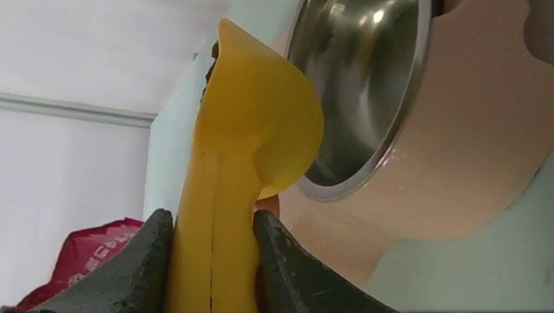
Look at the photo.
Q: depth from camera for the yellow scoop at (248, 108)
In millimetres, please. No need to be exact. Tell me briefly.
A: 166 millimeters.
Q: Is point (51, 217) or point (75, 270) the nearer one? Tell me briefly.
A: Point (75, 270) is nearer.
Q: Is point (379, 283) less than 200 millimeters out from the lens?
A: no
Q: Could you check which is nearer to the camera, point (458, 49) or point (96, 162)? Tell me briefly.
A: Should be point (458, 49).
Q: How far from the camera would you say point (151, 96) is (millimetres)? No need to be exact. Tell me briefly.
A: I'd say 1043 millimeters.
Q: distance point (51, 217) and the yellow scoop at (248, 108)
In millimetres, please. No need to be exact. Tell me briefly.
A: I'd say 1037 millimeters.
